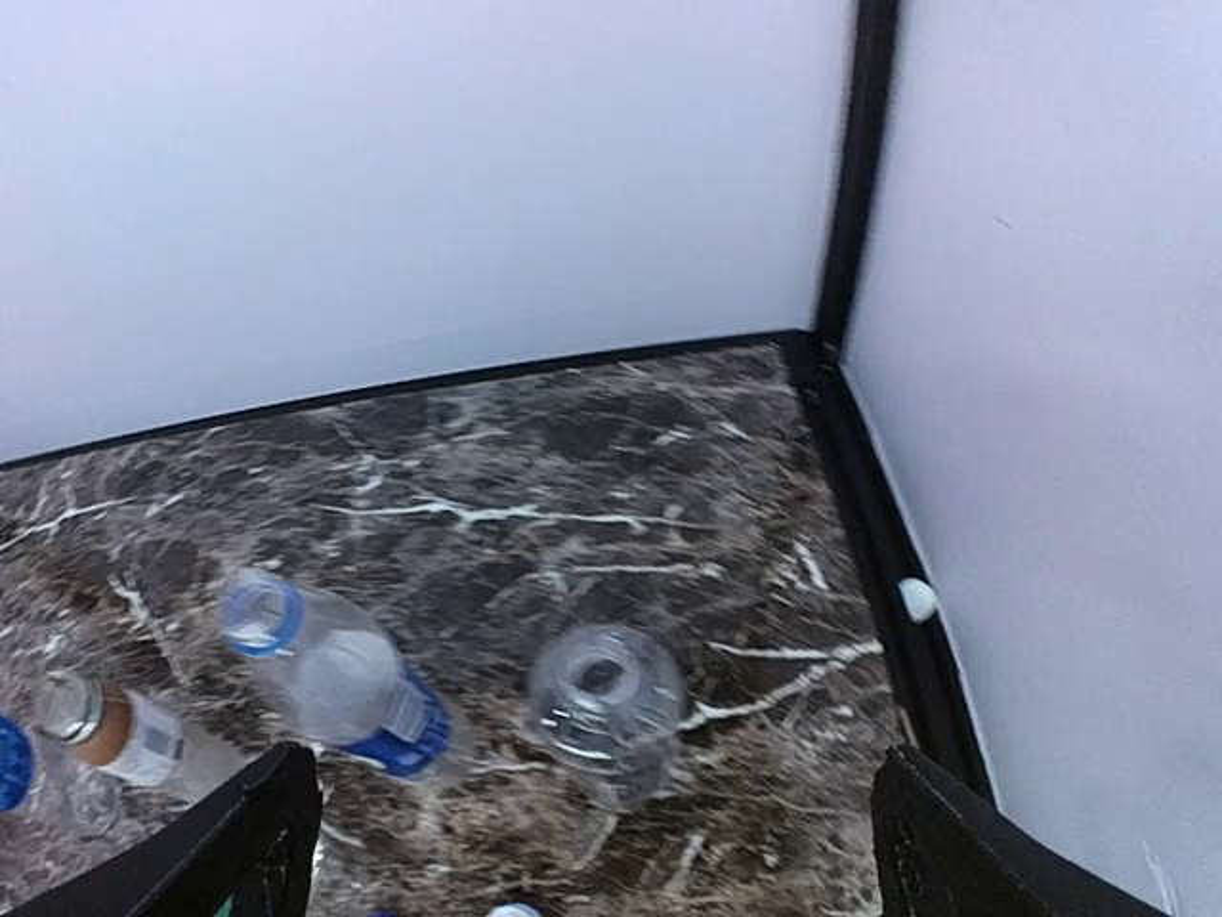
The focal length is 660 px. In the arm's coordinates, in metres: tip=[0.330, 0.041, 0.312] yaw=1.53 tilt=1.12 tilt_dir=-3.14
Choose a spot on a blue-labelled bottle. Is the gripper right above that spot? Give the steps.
Blue-labelled bottle: at (333, 673)
Going straight down, the gripper lands at: (645, 870)
Gap right in the picture ≈ -0.117 m
Gap up in the picture ≈ 0.063 m
Picture right, in the arm's axes = (cos(yaw), sin(yaw)) = (cos(1.53), sin(1.53)) = (0.041, 0.999)
Picture up, in the arm's axes = (-sin(yaw), cos(yaw)) = (-0.999, 0.041)
Move = gap right · picture right + gap up · picture up = -0.117 · (0.041, 0.999) + 0.063 · (-0.999, 0.041) = (-0.068, -0.114) m
Target = tip + move = (0.330, 0.041) + (-0.068, -0.114) = (0.262, -0.073) m
Distance to move = √((-0.068)² + (-0.114)²) = 0.133 m
Lined up (within 0.02 m)? 0.133 ≥ 0.02, so no
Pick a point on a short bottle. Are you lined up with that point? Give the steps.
Short bottle: at (117, 730)
Going straight down, the gripper lands at: (645, 870)
Gap right in the picture ≈ -0.276 m
Gap up in the picture ≈ 0.035 m
Picture right, in the arm's axes = (cos(yaw), sin(yaw)) = (cos(1.53), sin(1.53)) = (0.041, 0.999)
Picture up, in the arm's axes = (-sin(yaw), cos(yaw)) = (-0.999, 0.041)
Move = gap right · picture right + gap up · picture up = -0.276 · (0.041, 0.999) + 0.035 · (-0.999, 0.041) = (-0.046, -0.274) m
Target = tip + move = (0.330, 0.041) + (-0.046, -0.274) = (0.284, -0.233) m
Distance to move = √((-0.046)² + (-0.274)²) = 0.278 m
Lined up (within 0.02 m)? 0.278 ≥ 0.02, so no
